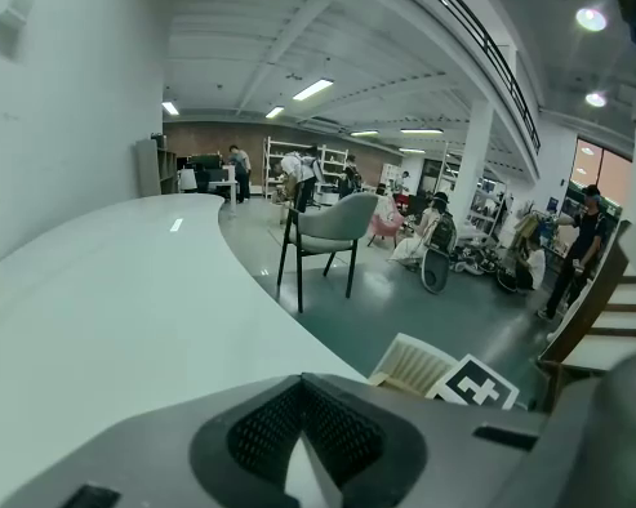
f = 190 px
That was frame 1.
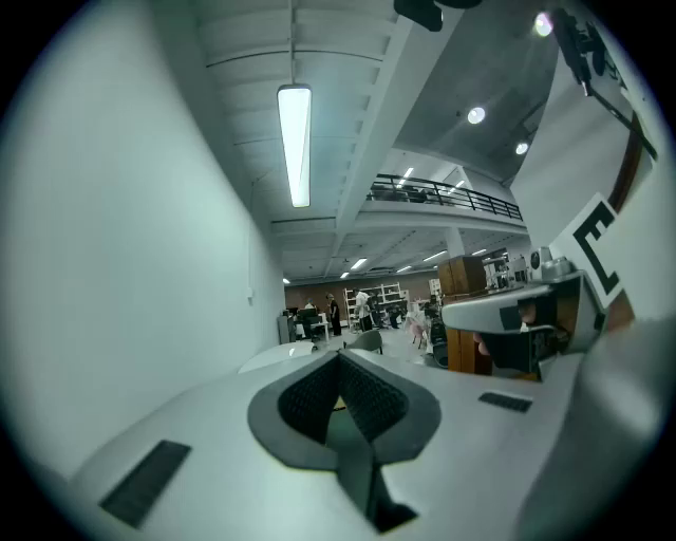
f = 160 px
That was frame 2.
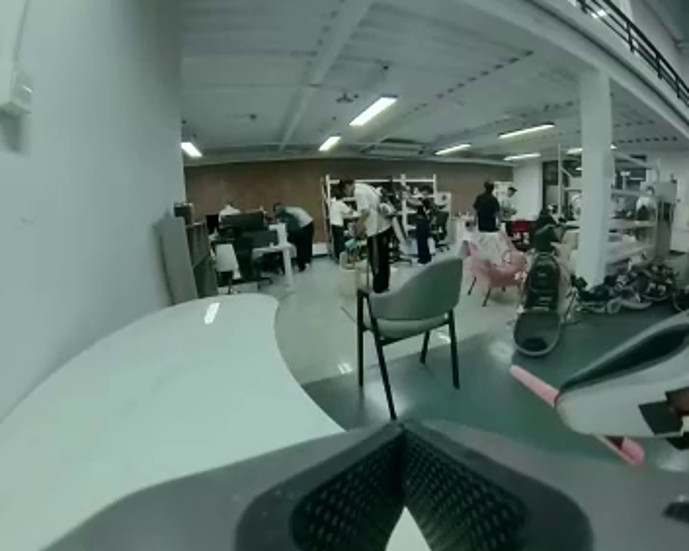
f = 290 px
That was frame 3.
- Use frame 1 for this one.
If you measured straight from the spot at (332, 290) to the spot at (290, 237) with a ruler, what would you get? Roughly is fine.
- Just about 0.6 metres.
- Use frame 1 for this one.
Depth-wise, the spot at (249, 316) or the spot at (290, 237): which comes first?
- The spot at (249, 316) is closest.
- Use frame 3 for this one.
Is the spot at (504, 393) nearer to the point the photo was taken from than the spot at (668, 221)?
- yes
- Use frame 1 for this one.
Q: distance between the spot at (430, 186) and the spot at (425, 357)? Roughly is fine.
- approx 6.5 metres
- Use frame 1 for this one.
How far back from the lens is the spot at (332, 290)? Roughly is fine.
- Somewhere near 1.5 metres.
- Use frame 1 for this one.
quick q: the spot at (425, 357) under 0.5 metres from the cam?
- yes
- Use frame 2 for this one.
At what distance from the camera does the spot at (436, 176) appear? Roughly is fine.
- Its depth is about 4.4 metres.
